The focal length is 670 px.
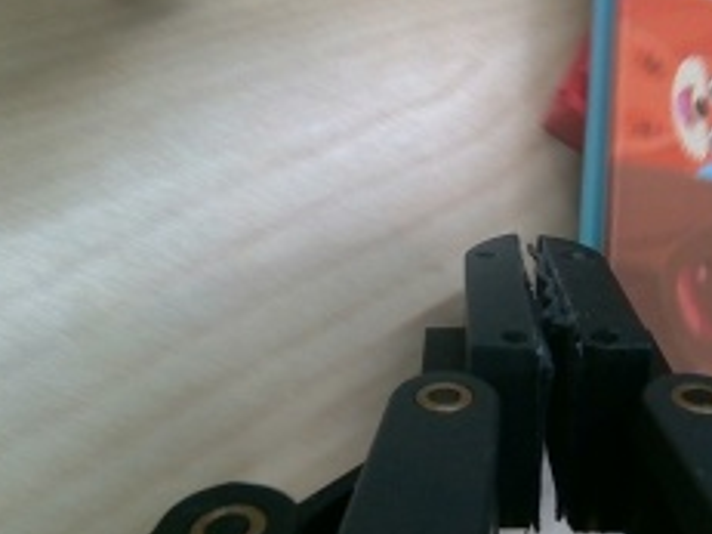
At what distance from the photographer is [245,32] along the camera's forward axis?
11.6 centimetres

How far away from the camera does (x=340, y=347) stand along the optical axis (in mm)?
108

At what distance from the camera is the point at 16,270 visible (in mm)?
100

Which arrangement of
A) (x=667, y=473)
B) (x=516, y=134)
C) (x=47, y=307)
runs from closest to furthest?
(x=667, y=473) → (x=47, y=307) → (x=516, y=134)

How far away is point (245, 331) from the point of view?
0.345 feet

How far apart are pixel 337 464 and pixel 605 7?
0.103 m

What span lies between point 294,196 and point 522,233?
0.135ft

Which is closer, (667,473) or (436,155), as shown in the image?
(667,473)

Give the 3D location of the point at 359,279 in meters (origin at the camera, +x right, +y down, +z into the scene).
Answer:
(0.001, 0.002, 0.111)

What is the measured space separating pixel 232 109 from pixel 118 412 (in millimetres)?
49

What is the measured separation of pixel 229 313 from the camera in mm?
105

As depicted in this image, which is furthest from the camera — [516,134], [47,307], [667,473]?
[516,134]

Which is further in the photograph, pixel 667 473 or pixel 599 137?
pixel 599 137

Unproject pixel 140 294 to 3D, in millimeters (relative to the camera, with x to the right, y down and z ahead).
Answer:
(-31, 4, 103)

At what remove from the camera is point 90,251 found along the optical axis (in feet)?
0.338

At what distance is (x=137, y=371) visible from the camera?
10.1 centimetres

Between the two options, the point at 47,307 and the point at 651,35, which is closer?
the point at 47,307

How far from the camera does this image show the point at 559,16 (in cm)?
13.3

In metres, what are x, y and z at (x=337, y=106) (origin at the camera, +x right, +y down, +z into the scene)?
(-0.003, -0.027, 0.117)

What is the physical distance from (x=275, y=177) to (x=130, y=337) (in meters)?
0.033

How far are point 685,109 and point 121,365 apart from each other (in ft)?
0.369

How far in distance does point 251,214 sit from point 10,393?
0.133ft

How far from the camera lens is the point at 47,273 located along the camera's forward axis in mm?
101
